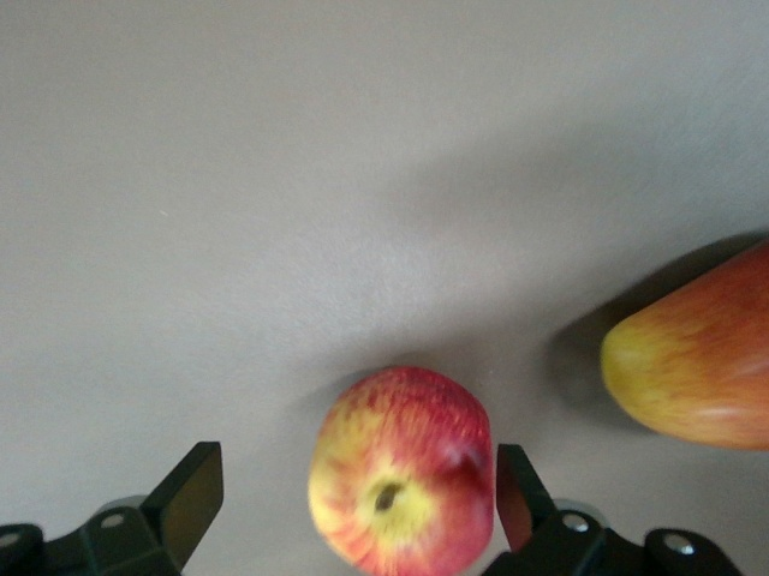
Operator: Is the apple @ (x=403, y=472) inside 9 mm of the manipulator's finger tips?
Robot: No.
